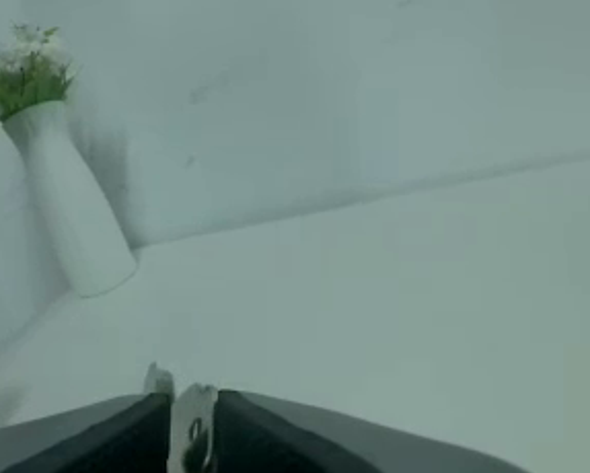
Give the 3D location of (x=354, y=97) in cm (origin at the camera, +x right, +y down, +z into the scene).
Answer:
(7.5, -16.2, 36.1)

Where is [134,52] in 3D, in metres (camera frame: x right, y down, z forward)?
(-0.207, -0.260, 0.352)

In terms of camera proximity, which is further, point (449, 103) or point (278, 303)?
point (449, 103)

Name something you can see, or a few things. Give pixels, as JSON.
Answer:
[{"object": "metal clip", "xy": [196, 451]}]

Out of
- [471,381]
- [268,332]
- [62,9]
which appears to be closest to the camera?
[471,381]

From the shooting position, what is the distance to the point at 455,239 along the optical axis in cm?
28.0

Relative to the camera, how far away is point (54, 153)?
0.27 metres

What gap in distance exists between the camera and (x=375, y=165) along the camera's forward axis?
1.272ft

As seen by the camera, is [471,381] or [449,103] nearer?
[471,381]

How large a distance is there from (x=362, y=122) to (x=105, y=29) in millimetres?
377

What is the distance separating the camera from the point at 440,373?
0.533ft

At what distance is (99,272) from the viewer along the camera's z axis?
31.6cm

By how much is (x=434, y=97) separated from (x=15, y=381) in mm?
538

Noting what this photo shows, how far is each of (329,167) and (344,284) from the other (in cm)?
18.3

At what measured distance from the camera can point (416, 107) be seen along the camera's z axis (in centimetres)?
35.9

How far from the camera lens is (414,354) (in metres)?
0.18

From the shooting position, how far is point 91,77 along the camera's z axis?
1.201 feet

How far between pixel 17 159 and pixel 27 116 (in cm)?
30.8
